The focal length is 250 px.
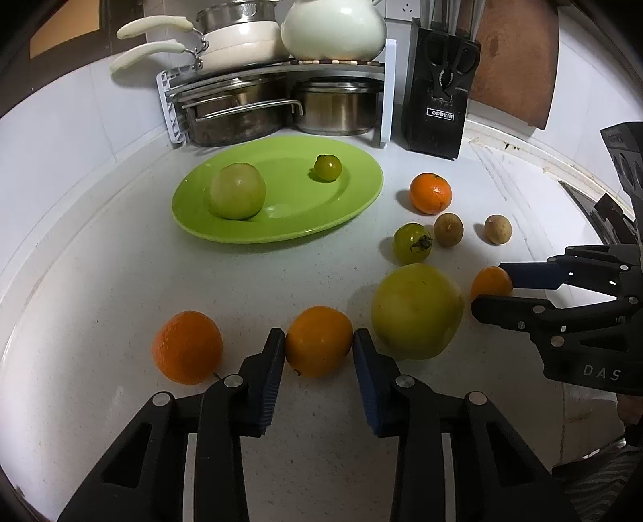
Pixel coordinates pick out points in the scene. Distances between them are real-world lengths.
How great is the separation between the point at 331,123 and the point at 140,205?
1.015 feet

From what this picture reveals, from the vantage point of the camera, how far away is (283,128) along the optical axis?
40.0 centimetres

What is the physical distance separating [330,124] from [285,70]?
120mm

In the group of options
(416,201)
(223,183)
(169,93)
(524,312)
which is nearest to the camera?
(524,312)

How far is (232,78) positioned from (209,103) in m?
0.053

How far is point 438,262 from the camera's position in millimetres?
177

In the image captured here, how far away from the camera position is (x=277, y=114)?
14.28 inches

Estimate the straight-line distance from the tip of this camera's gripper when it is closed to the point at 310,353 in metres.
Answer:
0.024

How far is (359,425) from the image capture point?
4.20 inches

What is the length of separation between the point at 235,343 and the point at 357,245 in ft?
0.376

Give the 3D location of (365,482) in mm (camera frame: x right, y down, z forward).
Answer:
(23, 102, 86)

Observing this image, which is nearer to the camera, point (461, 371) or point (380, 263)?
point (461, 371)

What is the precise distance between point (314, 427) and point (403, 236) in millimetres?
132

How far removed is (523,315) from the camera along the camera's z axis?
9.4 centimetres

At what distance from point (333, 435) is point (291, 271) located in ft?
0.366

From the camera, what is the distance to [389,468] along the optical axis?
9.0 cm

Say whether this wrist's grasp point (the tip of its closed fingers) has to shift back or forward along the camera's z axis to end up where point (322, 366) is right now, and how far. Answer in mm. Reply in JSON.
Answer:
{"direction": "back", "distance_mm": 23}

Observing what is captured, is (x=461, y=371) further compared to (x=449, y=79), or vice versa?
(x=449, y=79)

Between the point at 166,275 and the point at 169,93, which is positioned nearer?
the point at 166,275

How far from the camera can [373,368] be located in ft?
0.282

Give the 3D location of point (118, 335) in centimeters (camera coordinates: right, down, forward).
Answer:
(-15.1, 4.8, 13.7)

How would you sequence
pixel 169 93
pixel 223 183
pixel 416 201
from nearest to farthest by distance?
1. pixel 223 183
2. pixel 416 201
3. pixel 169 93

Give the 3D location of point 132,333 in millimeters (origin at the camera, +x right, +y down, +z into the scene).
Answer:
(-136, 45, 139)

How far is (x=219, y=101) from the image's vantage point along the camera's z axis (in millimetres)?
290

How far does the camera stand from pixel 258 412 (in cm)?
6.5

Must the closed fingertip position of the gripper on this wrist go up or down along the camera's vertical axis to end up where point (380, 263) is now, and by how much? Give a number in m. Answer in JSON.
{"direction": "up", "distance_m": 0.041}

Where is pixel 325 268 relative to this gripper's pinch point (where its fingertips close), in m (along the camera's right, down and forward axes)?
(0.005, -0.037, 0.045)
